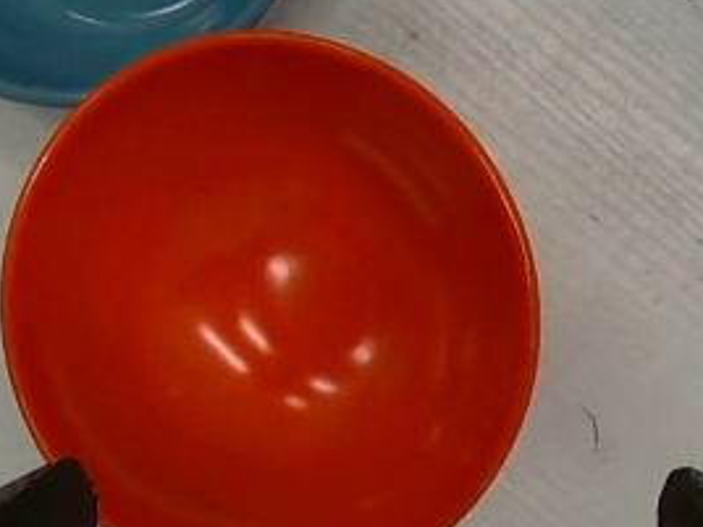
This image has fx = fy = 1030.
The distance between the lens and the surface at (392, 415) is 0.24 m.
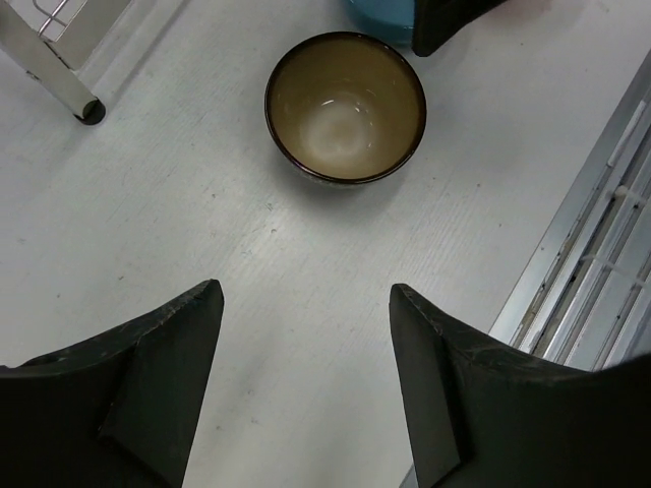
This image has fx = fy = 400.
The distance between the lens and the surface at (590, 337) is 0.33 m.
